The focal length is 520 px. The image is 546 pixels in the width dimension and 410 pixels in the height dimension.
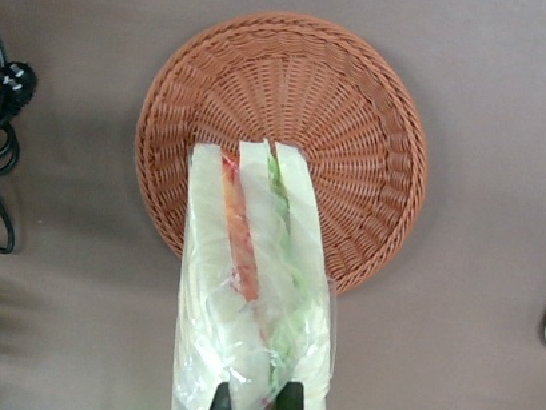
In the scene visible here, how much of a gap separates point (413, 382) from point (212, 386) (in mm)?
544

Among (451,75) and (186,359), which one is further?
(451,75)

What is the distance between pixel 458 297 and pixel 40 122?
521 millimetres

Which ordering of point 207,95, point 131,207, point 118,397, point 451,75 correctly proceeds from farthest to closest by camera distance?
point 118,397, point 131,207, point 207,95, point 451,75

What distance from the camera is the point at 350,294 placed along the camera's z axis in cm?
61.3

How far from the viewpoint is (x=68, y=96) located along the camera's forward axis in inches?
23.65

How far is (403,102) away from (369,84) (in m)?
0.041

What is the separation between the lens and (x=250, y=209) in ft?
0.630

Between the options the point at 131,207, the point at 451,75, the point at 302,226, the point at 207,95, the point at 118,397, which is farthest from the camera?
the point at 118,397

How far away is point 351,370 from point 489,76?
38.5 cm

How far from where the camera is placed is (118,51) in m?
0.576

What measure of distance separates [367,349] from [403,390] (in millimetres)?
77

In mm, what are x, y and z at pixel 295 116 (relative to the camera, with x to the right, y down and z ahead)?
(25, -91, 547)

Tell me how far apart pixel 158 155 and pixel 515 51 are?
37.8cm

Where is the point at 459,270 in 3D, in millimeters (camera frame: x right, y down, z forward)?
(217, 76, 580)

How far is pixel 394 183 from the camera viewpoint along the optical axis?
533 millimetres

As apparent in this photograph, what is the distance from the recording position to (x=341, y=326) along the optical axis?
0.627 metres

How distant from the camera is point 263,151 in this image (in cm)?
23.5

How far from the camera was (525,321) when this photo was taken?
584 mm

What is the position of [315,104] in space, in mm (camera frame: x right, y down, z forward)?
(45, -103, 539)

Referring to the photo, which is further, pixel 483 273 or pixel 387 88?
pixel 483 273

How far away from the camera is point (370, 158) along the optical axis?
545mm

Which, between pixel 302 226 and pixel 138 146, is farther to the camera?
pixel 138 146
